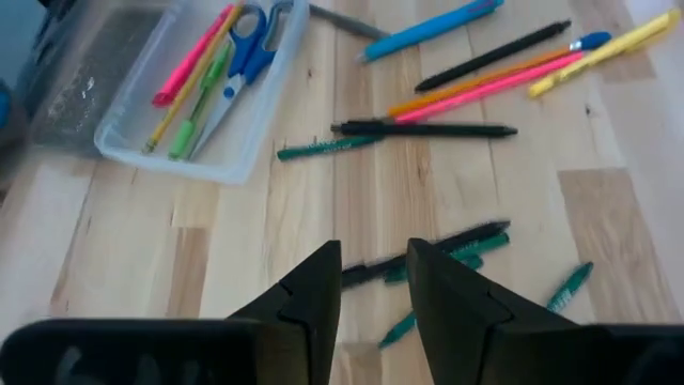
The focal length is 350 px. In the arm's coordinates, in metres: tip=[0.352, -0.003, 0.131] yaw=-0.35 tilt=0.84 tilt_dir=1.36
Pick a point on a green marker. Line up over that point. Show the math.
Green marker: at (559, 301)
Where the gripper would land: (391, 319)
Offset right in the picture ≈ 0.105 m
Offset up in the picture ≈ 0.007 m
Picture right, in the arm's axes = (cos(yaw), sin(yaw)) = (cos(-0.35), sin(-0.35)) = (0.939, -0.343)
Picture up, in the arm's axes = (-sin(yaw), cos(yaw)) = (0.343, 0.939)
Move = offset right × picture right + offset up × picture up = 0.105 × (0.939, -0.343) + 0.007 × (0.343, 0.939) = (0.101, -0.029) m
Goal = tip + move = (0.352, -0.003) + (0.101, -0.029) = (0.453, -0.032) m
Length of the move = √(0.101² + (-0.029)²) = 0.105 m
Lined up already (within 0.02 m)? 0.105 ≥ 0.02, so no
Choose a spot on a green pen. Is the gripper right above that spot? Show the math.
Green pen: at (179, 150)
Where the gripper would land: (391, 319)
Offset right in the picture ≈ -0.170 m
Offset up in the picture ≈ 0.136 m
Picture right, in the arm's axes = (cos(yaw), sin(yaw)) = (cos(-0.35), sin(-0.35)) = (0.939, -0.343)
Picture up, in the arm's axes = (-sin(yaw), cos(yaw)) = (0.343, 0.939)
Move = offset right × picture right + offset up × picture up = -0.170 × (0.939, -0.343) + 0.136 × (0.343, 0.939) = (-0.113, 0.186) m
Goal = tip + move = (0.352, -0.003) + (-0.113, 0.186) = (0.239, 0.183) m
Length of the move = √((-0.113)² + 0.186²) = 0.218 m
Lined up (within 0.02 m)? 0.218 ≥ 0.02, so no
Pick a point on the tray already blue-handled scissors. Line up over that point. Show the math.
Tray already blue-handled scissors: at (252, 58)
Where the gripper would land: (391, 319)
Offset right in the picture ≈ -0.114 m
Offset up in the picture ≈ 0.232 m
Picture right, in the arm's axes = (cos(yaw), sin(yaw)) = (cos(-0.35), sin(-0.35)) = (0.939, -0.343)
Picture up, in the arm's axes = (-sin(yaw), cos(yaw)) = (0.343, 0.939)
Move = offset right × picture right + offset up × picture up = -0.114 × (0.939, -0.343) + 0.232 × (0.343, 0.939) = (-0.027, 0.257) m
Goal = tip + move = (0.352, -0.003) + (-0.027, 0.257) = (0.325, 0.254) m
Length of the move = √((-0.027)² + 0.257²) = 0.258 m
Lined up already (within 0.02 m)? 0.258 ≥ 0.02, so no
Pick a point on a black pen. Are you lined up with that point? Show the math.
Black pen: at (554, 28)
Where the gripper would land: (391, 319)
Offset right in the picture ≈ 0.152 m
Offset up in the picture ≈ 0.228 m
Picture right, in the arm's axes = (cos(yaw), sin(yaw)) = (cos(-0.35), sin(-0.35)) = (0.939, -0.343)
Picture up, in the arm's axes = (-sin(yaw), cos(yaw)) = (0.343, 0.939)
Move = offset right × picture right + offset up × picture up = 0.152 × (0.939, -0.343) + 0.228 × (0.343, 0.939) = (0.221, 0.162) m
Goal = tip + move = (0.352, -0.003) + (0.221, 0.162) = (0.573, 0.159) m
Length of the move = √(0.221² + 0.162²) = 0.274 m
Lined up (within 0.02 m)? 0.274 ≥ 0.02, so no
